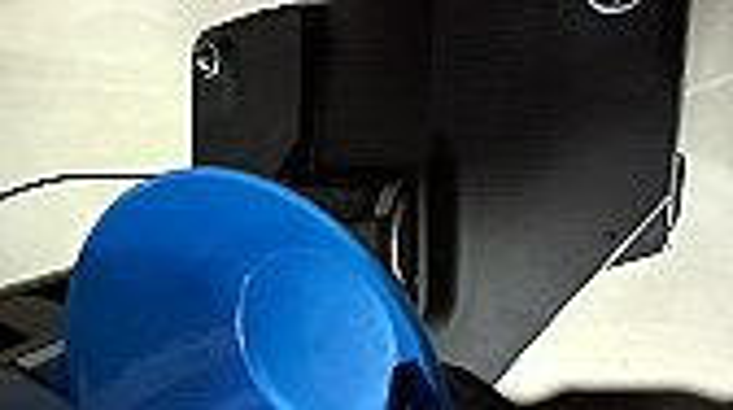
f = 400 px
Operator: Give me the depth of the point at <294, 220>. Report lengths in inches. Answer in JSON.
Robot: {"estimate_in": 6.2}
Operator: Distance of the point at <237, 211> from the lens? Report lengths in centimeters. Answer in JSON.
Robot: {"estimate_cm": 15.8}
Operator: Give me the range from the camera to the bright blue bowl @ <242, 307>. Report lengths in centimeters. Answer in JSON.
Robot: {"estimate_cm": 18.9}
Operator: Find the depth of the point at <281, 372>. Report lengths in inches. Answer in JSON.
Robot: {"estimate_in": 7.3}
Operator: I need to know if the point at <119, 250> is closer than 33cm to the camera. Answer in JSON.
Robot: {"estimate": true}
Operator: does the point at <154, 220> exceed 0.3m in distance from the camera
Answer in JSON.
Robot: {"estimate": false}
